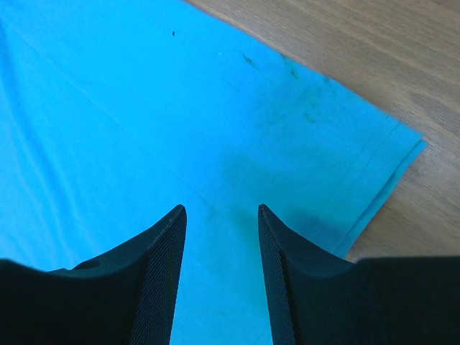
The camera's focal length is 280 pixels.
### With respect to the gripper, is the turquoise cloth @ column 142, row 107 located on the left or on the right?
left

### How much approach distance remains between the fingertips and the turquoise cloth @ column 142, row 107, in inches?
3.7

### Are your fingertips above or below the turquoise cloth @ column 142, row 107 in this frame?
below

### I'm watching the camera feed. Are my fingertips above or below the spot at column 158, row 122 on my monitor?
below

